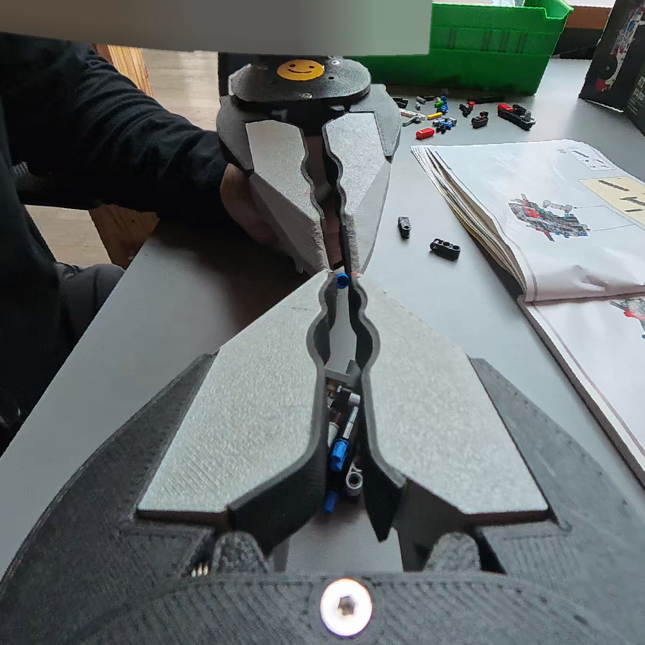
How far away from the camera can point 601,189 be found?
0.387m

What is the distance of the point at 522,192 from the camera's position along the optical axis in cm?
38.3

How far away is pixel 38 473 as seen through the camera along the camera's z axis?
20.6 centimetres

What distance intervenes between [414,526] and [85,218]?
188.9 centimetres

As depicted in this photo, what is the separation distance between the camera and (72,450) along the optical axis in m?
0.214

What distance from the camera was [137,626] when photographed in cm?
4.9

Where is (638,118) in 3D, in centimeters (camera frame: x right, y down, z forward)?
(39.5, -25.3, 50.3)

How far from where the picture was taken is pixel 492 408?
0.268 feet

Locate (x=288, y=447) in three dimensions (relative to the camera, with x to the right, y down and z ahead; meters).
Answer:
(-0.006, 0.022, 0.075)

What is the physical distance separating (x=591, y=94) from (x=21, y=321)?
0.716m

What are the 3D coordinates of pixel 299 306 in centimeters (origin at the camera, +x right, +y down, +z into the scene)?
(-0.6, -0.4, 11.4)

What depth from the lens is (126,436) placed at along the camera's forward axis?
3.08 inches

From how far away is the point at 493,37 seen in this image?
0.549m

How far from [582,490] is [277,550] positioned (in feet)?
0.448

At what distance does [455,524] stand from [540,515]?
1.3 cm

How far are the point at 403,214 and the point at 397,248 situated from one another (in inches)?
1.99

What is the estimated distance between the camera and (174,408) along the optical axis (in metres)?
0.084
